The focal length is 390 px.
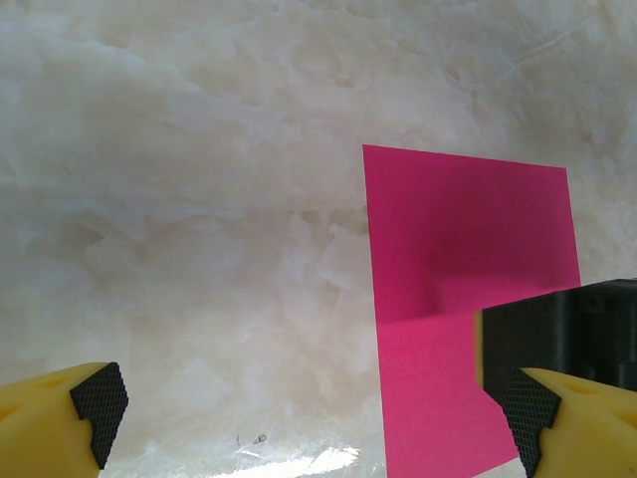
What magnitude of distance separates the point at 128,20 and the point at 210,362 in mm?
146

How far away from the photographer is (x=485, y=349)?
17.0 centimetres

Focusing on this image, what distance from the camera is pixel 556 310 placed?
139 mm

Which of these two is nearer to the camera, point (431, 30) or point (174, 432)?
point (174, 432)

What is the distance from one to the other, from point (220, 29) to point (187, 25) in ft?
0.048

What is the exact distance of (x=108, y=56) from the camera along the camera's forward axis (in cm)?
15.5

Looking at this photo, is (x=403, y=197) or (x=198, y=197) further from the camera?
(x=403, y=197)

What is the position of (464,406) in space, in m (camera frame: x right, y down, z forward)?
(0.088, 0.095, 0.226)

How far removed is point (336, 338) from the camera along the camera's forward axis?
0.191 m

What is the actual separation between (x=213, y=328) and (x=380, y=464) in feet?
0.368

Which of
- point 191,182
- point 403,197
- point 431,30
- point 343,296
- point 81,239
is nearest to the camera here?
point 81,239

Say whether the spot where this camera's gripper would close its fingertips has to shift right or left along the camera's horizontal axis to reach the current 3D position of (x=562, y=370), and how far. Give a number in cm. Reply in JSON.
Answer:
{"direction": "right", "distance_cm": 8.9}

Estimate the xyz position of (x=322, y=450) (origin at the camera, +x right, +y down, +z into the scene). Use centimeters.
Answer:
(0.5, 9.7, 18.2)

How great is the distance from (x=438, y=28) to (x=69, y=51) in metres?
0.208

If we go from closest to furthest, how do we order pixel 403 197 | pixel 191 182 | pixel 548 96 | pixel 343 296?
1. pixel 191 182
2. pixel 343 296
3. pixel 403 197
4. pixel 548 96

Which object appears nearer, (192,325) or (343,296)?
(192,325)

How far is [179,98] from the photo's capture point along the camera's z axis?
0.167 metres

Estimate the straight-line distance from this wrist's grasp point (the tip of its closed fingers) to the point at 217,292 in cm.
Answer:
8.4

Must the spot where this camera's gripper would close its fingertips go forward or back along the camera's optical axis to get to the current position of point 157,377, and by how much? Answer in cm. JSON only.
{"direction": "forward", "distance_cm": 5.9}

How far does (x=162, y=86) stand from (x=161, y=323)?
0.322ft

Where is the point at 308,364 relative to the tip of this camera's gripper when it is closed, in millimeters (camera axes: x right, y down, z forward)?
(-3, 23, 89)

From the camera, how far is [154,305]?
154mm

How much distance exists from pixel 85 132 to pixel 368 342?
0.157m

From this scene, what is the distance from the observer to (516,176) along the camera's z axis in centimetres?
26.8

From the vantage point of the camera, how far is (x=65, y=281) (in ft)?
0.463

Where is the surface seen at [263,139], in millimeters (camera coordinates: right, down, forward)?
(-23, -48, 183)

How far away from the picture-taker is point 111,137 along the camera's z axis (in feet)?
0.502
